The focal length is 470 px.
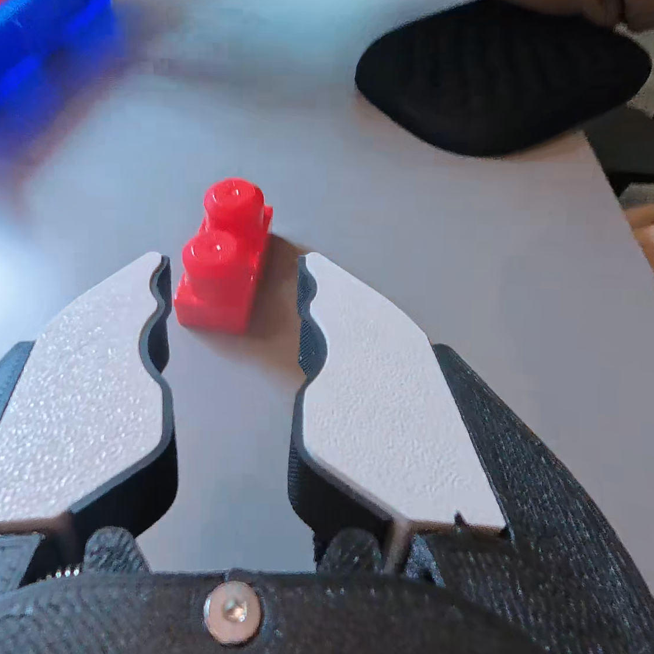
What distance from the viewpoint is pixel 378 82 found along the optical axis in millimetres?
295

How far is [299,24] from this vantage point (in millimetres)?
352

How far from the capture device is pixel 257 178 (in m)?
0.258

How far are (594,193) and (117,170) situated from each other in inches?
10.36

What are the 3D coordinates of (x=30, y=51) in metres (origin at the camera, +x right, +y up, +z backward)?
(-0.189, 0.175, -0.254)

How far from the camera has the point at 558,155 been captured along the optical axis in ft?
0.970

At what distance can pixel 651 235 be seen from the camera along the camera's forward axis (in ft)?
0.924

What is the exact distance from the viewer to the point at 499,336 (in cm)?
22.5

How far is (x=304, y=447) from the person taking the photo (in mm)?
75

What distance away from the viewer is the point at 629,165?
1.385ft

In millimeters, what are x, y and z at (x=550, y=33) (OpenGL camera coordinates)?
(141, 196, -333)

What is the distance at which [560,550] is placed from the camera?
0.069m

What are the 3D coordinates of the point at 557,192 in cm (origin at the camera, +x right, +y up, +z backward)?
(11.8, 7.4, -27.9)

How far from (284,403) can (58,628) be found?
14.7 centimetres
